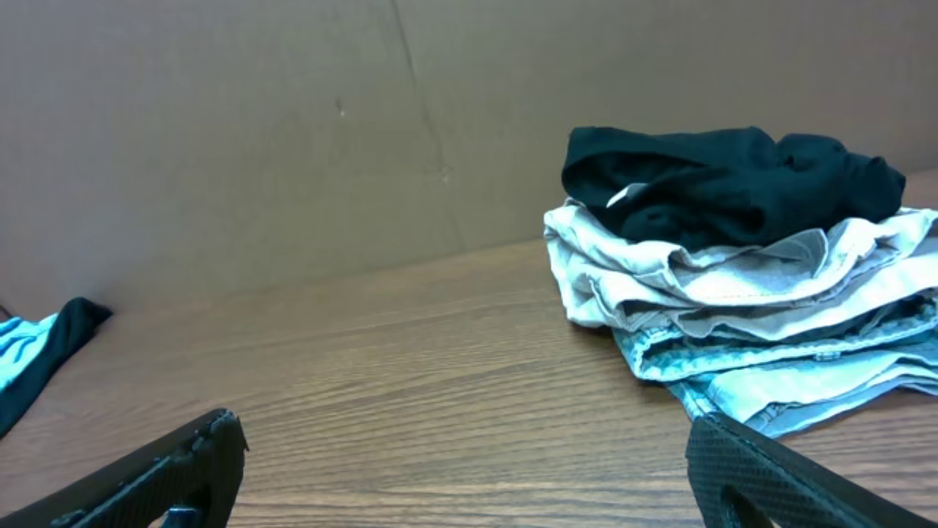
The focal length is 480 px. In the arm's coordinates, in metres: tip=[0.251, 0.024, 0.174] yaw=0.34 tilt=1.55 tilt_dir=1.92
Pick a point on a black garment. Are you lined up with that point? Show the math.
Black garment: at (740, 189)
Where the gripper would land, going straight down: below the image
Offset right in the image ≈ 0.165 m
Offset up in the image ≈ 0.224 m
Image right, in the arm's axes = (cos(yaw), sin(yaw)) = (cos(0.34), sin(0.34)) = (0.943, 0.333)
Image up, in the arm's axes = (-sin(yaw), cos(yaw)) = (-0.333, 0.943)
Move = offset right × image right + offset up × image up = 0.165 × (0.943, 0.333) + 0.224 × (-0.333, 0.943) = (0.081, 0.266) m
Goal = tip + move = (0.251, 0.024) + (0.081, 0.266) = (0.332, 0.290) m
Distance to move = √(0.081² + 0.266²) = 0.278 m
Lined up (within 0.02 m)? 0.278 ≥ 0.02, so no
